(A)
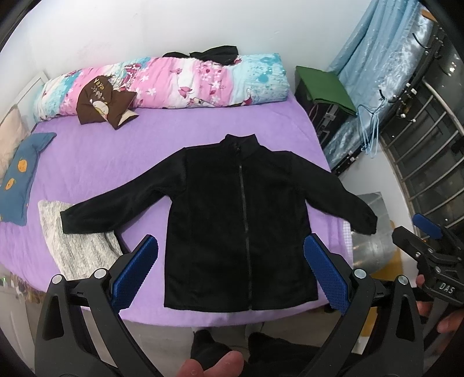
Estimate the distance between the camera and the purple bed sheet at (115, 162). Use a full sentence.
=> In this image, the depth of the purple bed sheet at (115, 162) is roughly 26.8 inches.
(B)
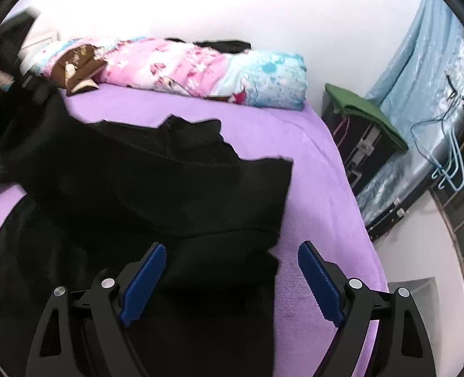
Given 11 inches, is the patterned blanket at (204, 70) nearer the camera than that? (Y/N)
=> N
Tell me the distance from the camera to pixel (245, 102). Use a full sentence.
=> The distance between the lens and pixel (245, 102) is 25.8 inches.
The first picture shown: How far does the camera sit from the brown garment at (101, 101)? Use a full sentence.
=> The distance between the lens and the brown garment at (101, 101) is 28.4 inches.
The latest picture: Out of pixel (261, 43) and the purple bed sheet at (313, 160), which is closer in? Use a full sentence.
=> The nearer to the camera, of pixel (261, 43) and the purple bed sheet at (313, 160), is the purple bed sheet at (313, 160).
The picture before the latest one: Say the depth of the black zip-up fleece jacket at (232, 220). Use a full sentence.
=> The depth of the black zip-up fleece jacket at (232, 220) is 24.6 inches.
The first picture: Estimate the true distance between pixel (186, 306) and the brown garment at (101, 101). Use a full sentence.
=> The estimated distance from the brown garment at (101, 101) to pixel (186, 306) is 42.7 inches.
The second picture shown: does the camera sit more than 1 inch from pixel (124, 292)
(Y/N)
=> Y
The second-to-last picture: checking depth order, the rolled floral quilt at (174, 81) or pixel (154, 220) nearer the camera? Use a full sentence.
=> Comparing the rolled floral quilt at (174, 81) and pixel (154, 220), the smaller distance from the camera belongs to pixel (154, 220).
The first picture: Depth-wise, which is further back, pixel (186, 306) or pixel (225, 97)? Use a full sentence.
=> For pixel (186, 306) versus pixel (225, 97), the deeper object is pixel (225, 97).
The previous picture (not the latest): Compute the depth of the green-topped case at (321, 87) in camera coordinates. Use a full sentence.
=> The green-topped case at (321, 87) appears at a camera distance of 34.4 inches.
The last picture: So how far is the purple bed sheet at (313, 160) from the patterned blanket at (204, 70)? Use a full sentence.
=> The straight-line distance between the purple bed sheet at (313, 160) and the patterned blanket at (204, 70) is 20.5 inches.
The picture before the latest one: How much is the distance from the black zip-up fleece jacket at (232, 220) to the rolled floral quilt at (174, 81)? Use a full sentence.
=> The black zip-up fleece jacket at (232, 220) and the rolled floral quilt at (174, 81) sit about 31.5 inches from each other.
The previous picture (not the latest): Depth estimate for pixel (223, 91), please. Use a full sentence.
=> Relative to the camera, pixel (223, 91) sits at a depth of 34.1 inches.
